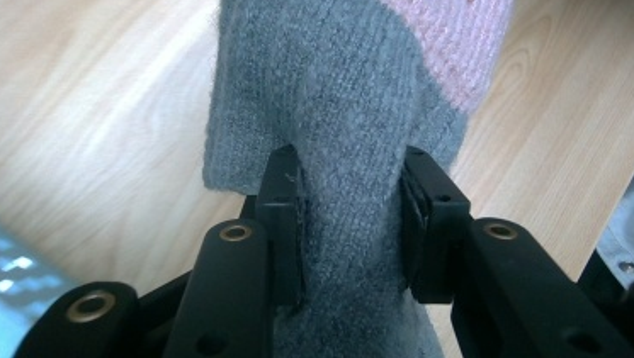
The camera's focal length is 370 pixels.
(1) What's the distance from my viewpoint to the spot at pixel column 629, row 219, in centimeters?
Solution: about 26.8 centimeters
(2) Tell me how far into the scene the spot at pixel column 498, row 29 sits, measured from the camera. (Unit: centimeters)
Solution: about 10.5 centimeters
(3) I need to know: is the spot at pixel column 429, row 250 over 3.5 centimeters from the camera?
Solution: yes
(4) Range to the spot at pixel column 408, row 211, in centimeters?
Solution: about 8.6 centimeters
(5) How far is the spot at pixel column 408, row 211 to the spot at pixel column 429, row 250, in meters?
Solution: about 0.011 meters
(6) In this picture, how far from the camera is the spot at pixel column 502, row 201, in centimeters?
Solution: about 24.7 centimeters
